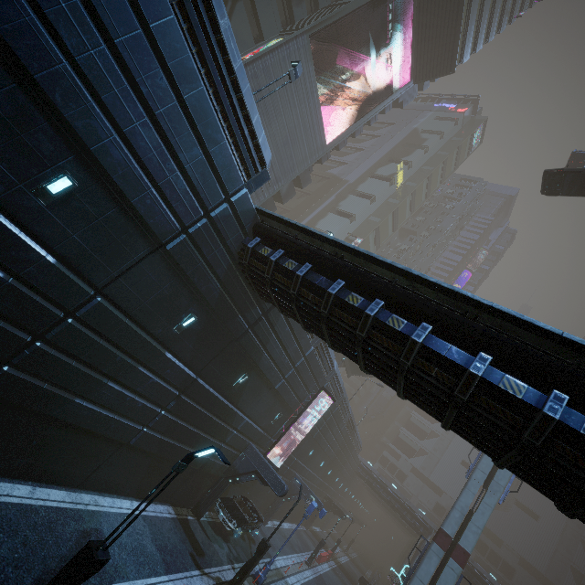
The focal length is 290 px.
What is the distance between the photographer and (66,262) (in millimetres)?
8109

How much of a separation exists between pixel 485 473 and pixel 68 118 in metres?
32.1

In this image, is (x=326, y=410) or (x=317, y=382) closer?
(x=317, y=382)

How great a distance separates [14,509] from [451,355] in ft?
43.1

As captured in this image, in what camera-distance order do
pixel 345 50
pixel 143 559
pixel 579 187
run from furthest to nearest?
pixel 345 50, pixel 579 187, pixel 143 559

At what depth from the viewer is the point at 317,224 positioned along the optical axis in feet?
171

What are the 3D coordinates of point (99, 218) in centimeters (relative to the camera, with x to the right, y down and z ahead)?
(-530, -202, 802)

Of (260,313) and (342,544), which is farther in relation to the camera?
(342,544)

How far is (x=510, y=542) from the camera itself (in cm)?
6631

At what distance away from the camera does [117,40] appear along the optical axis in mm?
6590

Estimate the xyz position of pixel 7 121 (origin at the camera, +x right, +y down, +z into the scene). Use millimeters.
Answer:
(-5959, -3587, 6121)

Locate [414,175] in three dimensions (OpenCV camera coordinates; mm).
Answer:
(24601, -23680, 58969)

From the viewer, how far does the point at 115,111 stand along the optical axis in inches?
279

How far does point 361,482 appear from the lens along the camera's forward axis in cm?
5878

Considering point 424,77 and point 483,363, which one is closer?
point 483,363

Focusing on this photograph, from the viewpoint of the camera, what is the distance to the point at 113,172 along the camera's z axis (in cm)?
761

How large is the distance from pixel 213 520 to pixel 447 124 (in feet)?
251

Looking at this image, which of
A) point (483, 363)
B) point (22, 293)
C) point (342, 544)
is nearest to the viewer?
point (483, 363)

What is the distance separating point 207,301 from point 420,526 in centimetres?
5013

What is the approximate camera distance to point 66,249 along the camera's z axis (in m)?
7.80

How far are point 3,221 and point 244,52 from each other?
73.4 feet

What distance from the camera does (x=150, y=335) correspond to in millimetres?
10953

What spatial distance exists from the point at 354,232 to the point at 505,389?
161 feet
